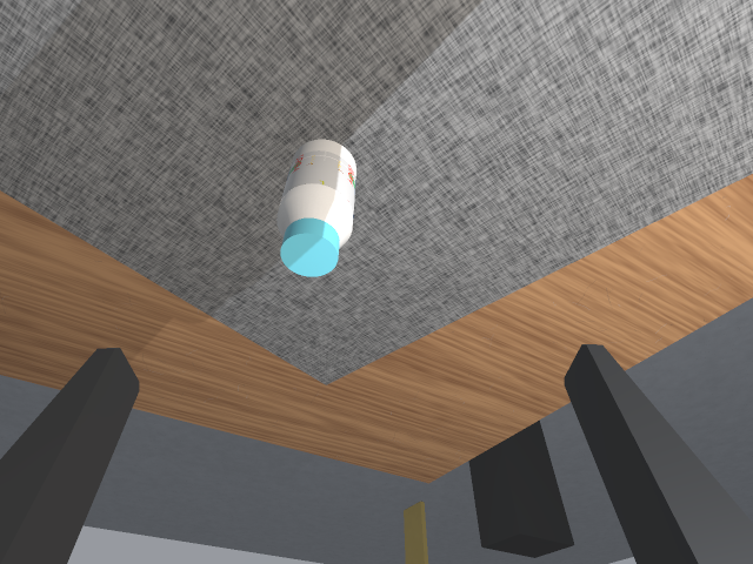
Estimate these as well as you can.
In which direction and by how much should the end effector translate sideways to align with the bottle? 2.2 cm to the left
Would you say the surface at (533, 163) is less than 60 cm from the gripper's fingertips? yes
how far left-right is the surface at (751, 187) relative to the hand 26.8 cm to the right
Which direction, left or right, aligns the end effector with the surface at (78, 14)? left
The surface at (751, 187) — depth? 30.1 cm
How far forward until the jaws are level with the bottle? 13.5 cm
